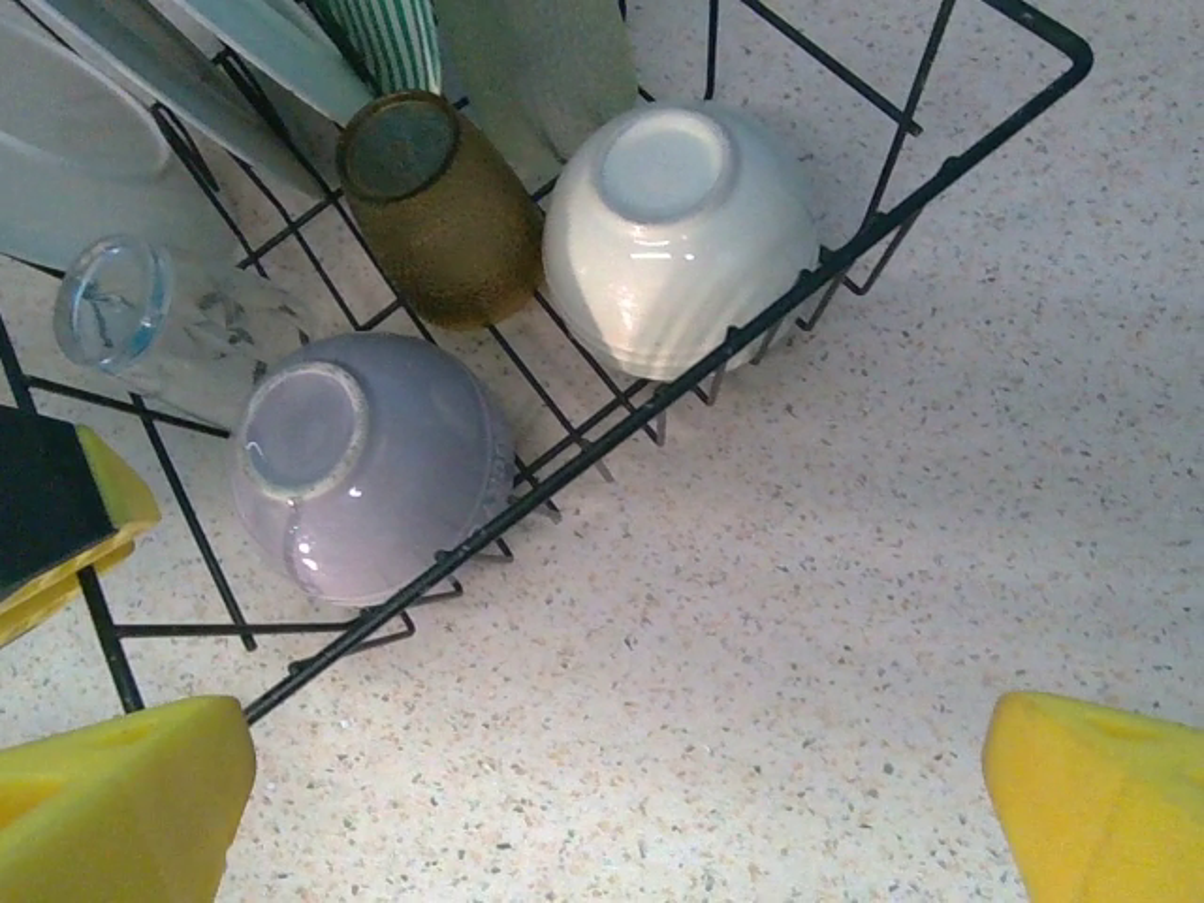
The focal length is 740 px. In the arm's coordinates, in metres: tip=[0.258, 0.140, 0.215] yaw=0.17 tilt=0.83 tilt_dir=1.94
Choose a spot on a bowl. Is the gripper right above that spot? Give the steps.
Bowl: at (369, 446)
Where the gripper would land: (726, 728)
Error right in the image ~ -0.110 m
Error up in the image ~ 0.092 m
Image right, in the arm's axes = (cos(yaw), sin(yaw)) = (cos(0.17), sin(0.17)) = (0.986, 0.169)
Image up, in the arm's axes = (-sin(yaw), cos(yaw)) = (-0.169, 0.986)
Move = error right * image right + error up * image up = -0.110 * (0.986, 0.169) + 0.092 * (-0.169, 0.986) = (-0.124, 0.072) m
Target = tip + move = (0.258, 0.140) + (-0.124, 0.072) = (0.134, 0.212) m
Distance to move = sqrt((-0.124)**2 + 0.072**2) = 0.143 m
Lined up (within 0.02 m)? 0.143 >= 0.02, so no
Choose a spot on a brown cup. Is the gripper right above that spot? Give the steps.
Brown cup: at (448, 221)
Where the gripper would land: (726, 728)
Error right in the image ~ -0.085 m
Error up in the image ~ 0.178 m
Image right, in the arm's axes = (cos(yaw), sin(yaw)) = (cos(0.17), sin(0.17)) = (0.986, 0.169)
Image up, in the arm's axes = (-sin(yaw), cos(yaw)) = (-0.169, 0.986)
Move = error right * image right + error up * image up = -0.085 * (0.986, 0.169) + 0.178 * (-0.169, 0.986) = (-0.114, 0.161) m
Target = tip + move = (0.258, 0.140) + (-0.114, 0.161) = (0.144, 0.301) m
Distance to move = sqrt((-0.114)**2 + 0.161**2) = 0.197 m
Lined up (within 0.02 m)? 0.197 >= 0.02, so no
